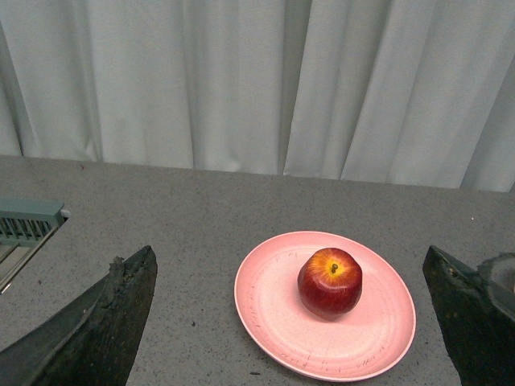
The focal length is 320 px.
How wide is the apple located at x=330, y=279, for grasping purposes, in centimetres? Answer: Roughly 8.1cm
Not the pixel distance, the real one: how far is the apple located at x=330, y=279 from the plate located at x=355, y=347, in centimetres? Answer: Roughly 8.8cm
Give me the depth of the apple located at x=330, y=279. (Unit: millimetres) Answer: Roughly 371mm
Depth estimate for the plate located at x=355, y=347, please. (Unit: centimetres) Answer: Roughly 37.5cm
